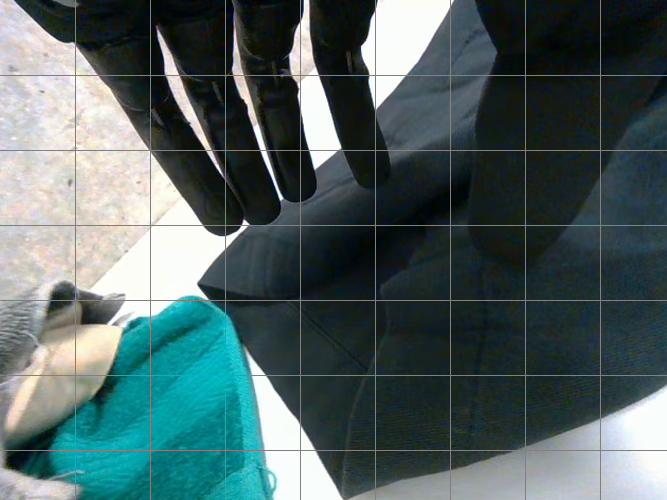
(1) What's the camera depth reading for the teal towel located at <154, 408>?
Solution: It's 215 mm away.
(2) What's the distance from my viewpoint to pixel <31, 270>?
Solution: Roughly 464 mm.
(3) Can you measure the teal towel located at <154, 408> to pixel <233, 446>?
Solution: Estimated: 76 mm.
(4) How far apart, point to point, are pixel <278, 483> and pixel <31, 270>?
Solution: They're about 456 mm apart.
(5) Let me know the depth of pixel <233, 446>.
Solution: Close to 162 mm.
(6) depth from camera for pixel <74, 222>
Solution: Maybe 478 mm.
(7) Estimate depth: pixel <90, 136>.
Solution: Pixel <90, 136> sits about 471 mm away.
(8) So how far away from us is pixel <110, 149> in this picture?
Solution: The camera is 485 mm from pixel <110, 149>.
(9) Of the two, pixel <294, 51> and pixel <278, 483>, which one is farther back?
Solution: Pixel <294, 51> is deeper.
